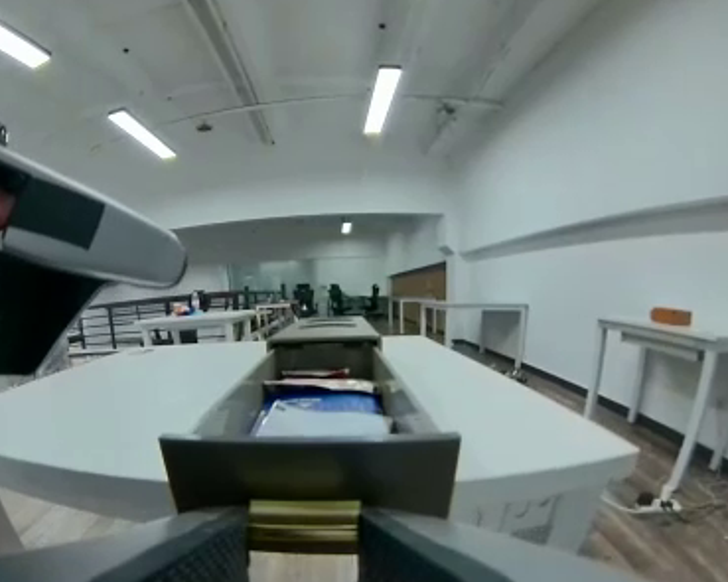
Camera distance of pixel (521, 332)? Round it.
Answer:
The camera is 3.2 m from pixel (521, 332).
Depth ordering question: the brass drawer handle at (304, 525) in front of pixel (373, 241) relative to the camera? Answer yes or no.
Answer:
yes
Need depth of pixel (249, 393) from the camera. Round it.
Answer:
That's 0.2 m.
Pixel (452, 277) or pixel (85, 500), which one's closer?
Answer:
Should be pixel (85, 500).
Distance, pixel (373, 241) to the brass drawer handle at (304, 525)? Round it.
Answer:
That's roughly 6.9 m.
From where the camera stands, is pixel (508, 261) or pixel (539, 472) closer?
Answer:
Pixel (539, 472) is nearer the lens.
Say how far pixel (452, 277) is from pixel (249, 393). Round it.
Answer:
It comes to 4.9 m.
